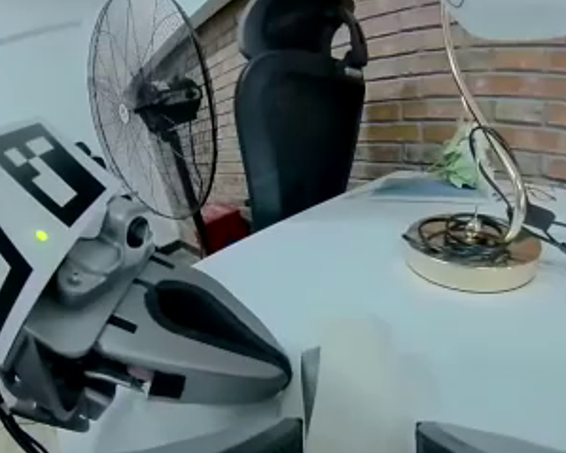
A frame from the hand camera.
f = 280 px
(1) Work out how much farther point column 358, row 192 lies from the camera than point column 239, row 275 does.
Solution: 9.2 inches
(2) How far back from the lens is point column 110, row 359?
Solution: 4.7 inches
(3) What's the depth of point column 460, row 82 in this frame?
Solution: 10.0 inches
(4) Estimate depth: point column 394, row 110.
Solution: 29.6 inches
